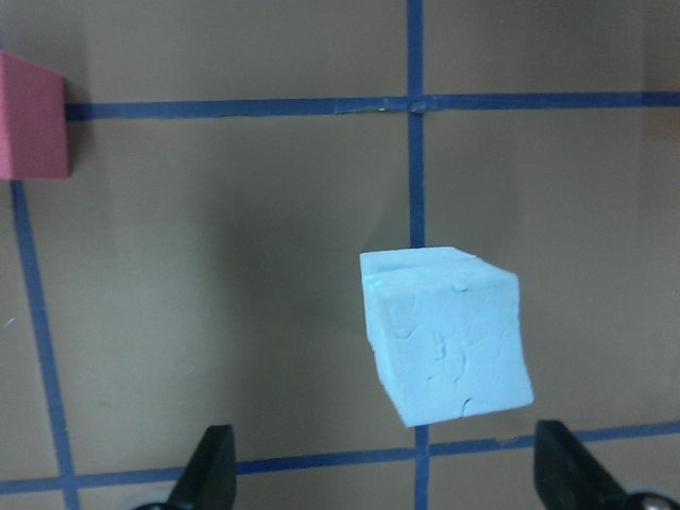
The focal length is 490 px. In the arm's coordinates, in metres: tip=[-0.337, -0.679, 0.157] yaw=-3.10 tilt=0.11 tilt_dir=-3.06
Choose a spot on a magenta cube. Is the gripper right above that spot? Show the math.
Magenta cube: pixel (32, 90)
Where the gripper would land: (337, 317)
Gap right in the image: about -0.157 m
Gap up in the image: about 0.137 m
Image right, in the arm's axes = (cos(yaw), sin(yaw)) = (cos(-3.10), sin(-3.10)) = (-0.999, -0.042)
Image up, in the arm's axes = (-sin(yaw), cos(yaw)) = (0.042, -0.999)
Move = gap right * image right + gap up * image up = -0.157 * (-0.999, -0.042) + 0.137 * (0.042, -0.999) = (0.163, -0.130) m
New position = tip + move = (-0.337, -0.679) + (0.163, -0.130) = (-0.174, -0.809) m
Length of the move = sqrt(0.163^2 + (-0.130)^2) = 0.208 m
Lined up (within 0.02 m)? 0.208 >= 0.02, so no
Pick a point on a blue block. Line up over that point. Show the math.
Blue block: pixel (442, 308)
Where the gripper would land: (337, 317)
Gap right in the image: about 0.035 m
Gap up in the image: about 0.030 m
Image right, in the arm's axes = (cos(yaw), sin(yaw)) = (cos(-3.10), sin(-3.10)) = (-0.999, -0.042)
Image up, in the arm's axes = (-sin(yaw), cos(yaw)) = (0.042, -0.999)
Move = gap right * image right + gap up * image up = 0.035 * (-0.999, -0.042) + 0.030 * (0.042, -0.999) = (-0.034, -0.031) m
New position = tip + move = (-0.337, -0.679) + (-0.034, -0.031) = (-0.371, -0.710) m
Length of the move = sqrt((-0.034)^2 + (-0.031)^2) = 0.046 m
Lined up before the move (within 0.02 m)? 0.046 >= 0.02, so no
